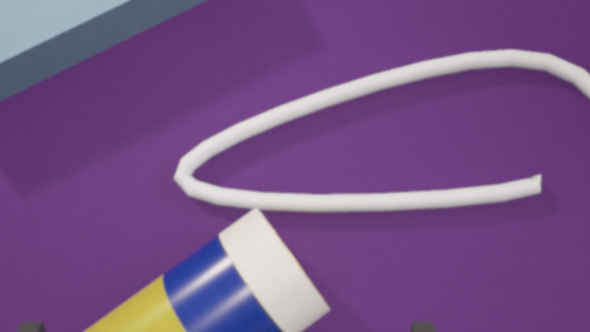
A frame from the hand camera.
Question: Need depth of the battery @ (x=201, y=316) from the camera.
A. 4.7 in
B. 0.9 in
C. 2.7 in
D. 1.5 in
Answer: A

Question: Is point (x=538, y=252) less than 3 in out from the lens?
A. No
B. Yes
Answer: A

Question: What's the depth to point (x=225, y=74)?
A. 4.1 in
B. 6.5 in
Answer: B

